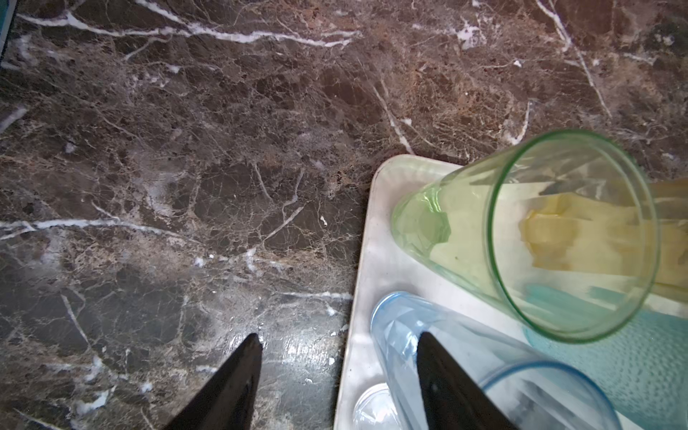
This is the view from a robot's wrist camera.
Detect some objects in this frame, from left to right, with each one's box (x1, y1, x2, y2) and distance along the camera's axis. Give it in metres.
1. white tray: [334, 155, 526, 430], 0.232 m
2. small clear glass: [353, 383, 403, 430], 0.225 m

